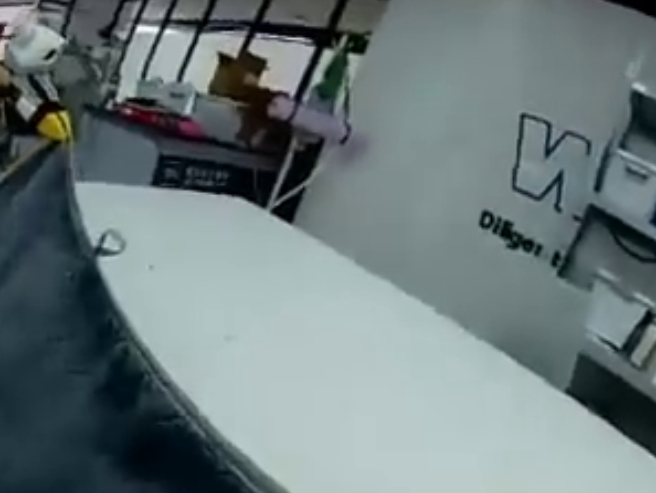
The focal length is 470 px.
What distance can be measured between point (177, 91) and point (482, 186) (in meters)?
2.095

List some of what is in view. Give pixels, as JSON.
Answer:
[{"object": "towel", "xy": [1, 465]}]

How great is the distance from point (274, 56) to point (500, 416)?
4443 mm

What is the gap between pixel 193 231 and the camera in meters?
0.914

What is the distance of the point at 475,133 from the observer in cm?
268.5

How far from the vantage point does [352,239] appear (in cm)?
305.7

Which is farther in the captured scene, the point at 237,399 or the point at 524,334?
the point at 524,334

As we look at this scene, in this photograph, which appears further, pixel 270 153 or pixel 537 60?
pixel 270 153

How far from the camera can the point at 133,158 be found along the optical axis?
243.4 centimetres

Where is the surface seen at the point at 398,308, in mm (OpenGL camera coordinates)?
(143, -125, -930)

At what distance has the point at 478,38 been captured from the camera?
263.9cm

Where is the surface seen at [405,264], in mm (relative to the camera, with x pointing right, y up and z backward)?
(482, -108, -2886)

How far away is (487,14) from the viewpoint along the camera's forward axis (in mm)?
2600

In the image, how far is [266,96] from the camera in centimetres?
299.5

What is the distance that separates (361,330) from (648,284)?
214.1 cm

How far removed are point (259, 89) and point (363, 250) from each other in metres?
1.303

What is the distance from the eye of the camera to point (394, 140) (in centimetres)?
291.5

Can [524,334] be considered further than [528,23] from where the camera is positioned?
No
